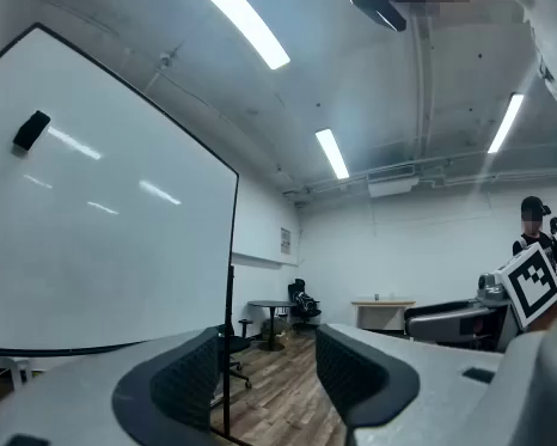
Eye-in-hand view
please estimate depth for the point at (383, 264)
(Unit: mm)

3676 mm

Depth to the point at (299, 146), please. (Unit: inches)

126.9 in

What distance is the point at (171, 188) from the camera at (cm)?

67.7 cm

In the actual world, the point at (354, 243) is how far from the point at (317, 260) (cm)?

99.0 cm

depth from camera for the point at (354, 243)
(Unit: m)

4.130 m

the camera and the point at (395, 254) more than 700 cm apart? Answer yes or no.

no

